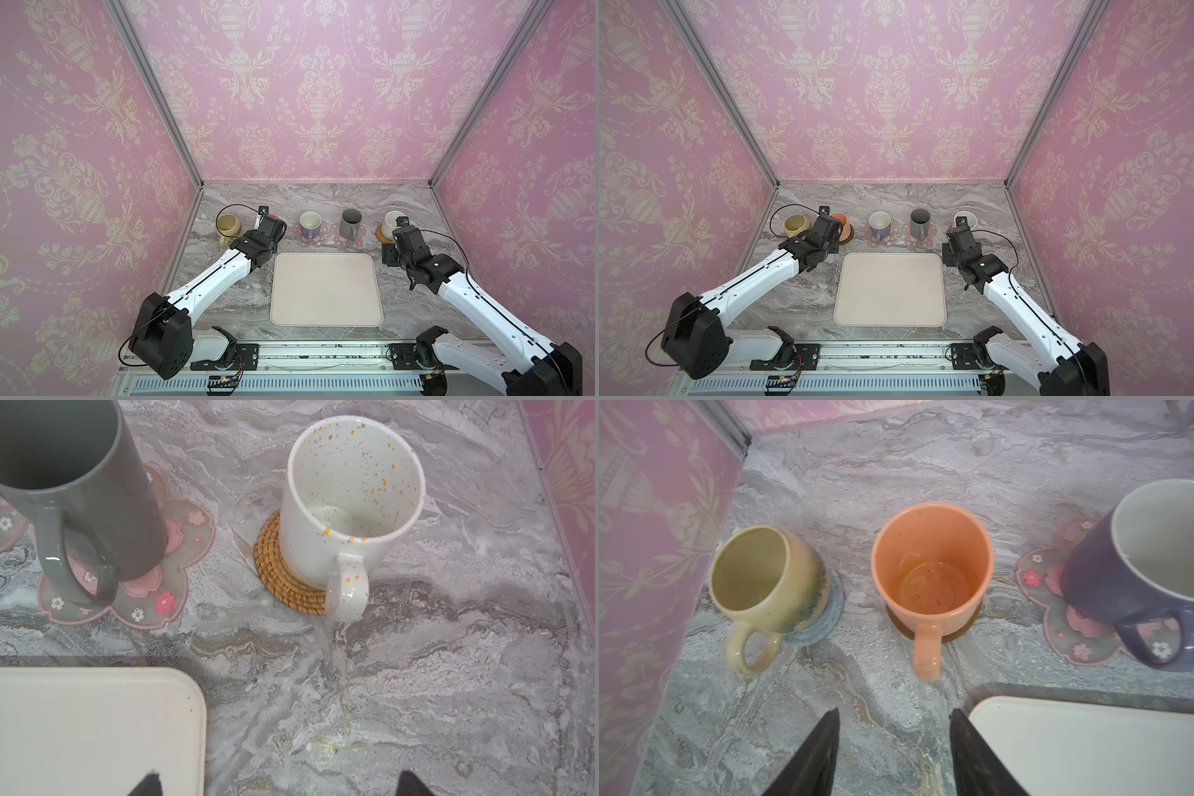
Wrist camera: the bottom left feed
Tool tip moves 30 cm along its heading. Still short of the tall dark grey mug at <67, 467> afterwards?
nope
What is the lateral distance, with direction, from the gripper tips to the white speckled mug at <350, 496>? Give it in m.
right 0.067 m
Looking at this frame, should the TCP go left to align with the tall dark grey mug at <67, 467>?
yep
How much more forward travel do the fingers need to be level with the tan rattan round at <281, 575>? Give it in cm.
20.1 cm
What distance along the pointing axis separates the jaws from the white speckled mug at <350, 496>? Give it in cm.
22.5 cm
